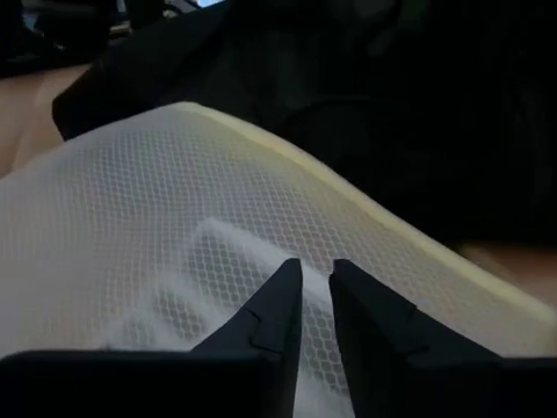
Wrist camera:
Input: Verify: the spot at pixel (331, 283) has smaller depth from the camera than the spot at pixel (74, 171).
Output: yep
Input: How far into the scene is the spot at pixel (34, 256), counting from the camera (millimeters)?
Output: about 200 millimeters
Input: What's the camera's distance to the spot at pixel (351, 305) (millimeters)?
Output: about 83 millimeters
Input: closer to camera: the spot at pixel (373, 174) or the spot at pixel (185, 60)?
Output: the spot at pixel (373, 174)
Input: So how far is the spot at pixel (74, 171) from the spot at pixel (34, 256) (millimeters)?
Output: about 56 millimeters
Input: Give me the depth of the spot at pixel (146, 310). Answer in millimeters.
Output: about 172 millimeters
